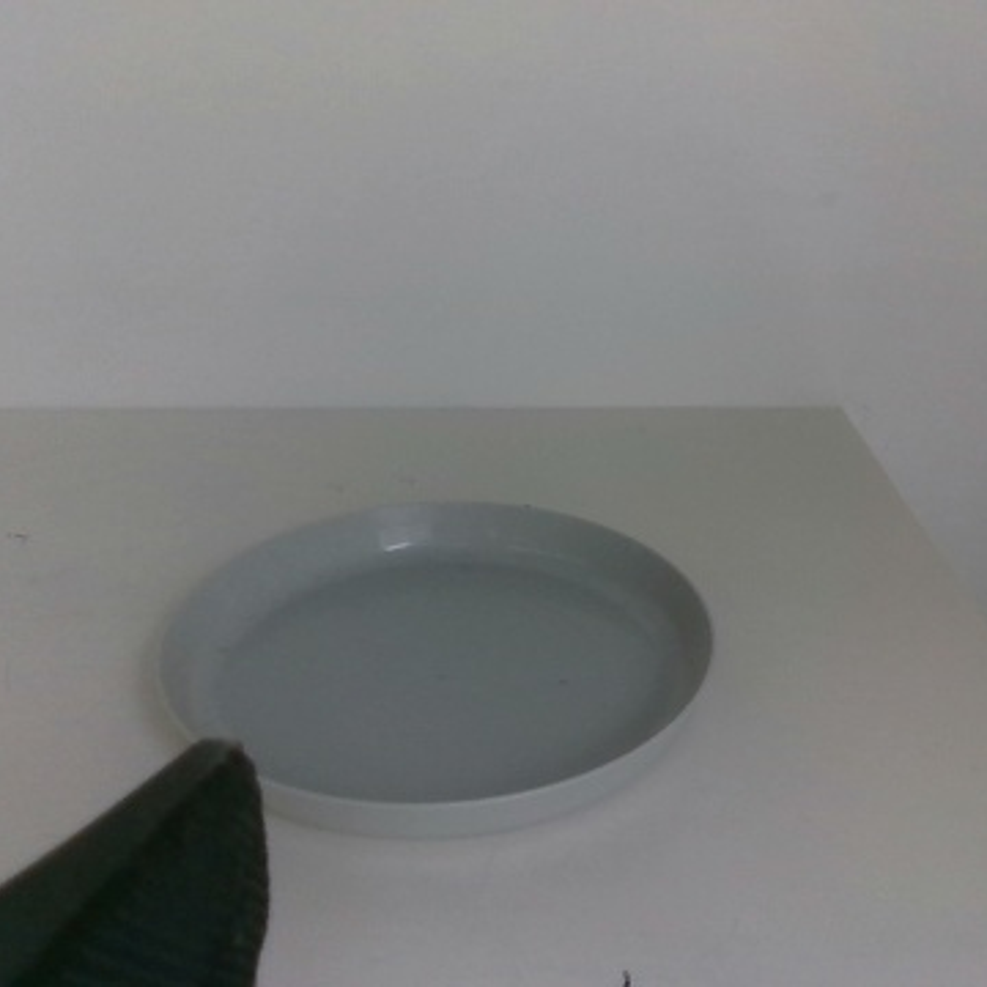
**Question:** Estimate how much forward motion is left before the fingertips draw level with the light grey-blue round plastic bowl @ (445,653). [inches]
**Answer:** Around 11.5 inches.

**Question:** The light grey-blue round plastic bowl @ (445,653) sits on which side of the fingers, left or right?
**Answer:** Left.

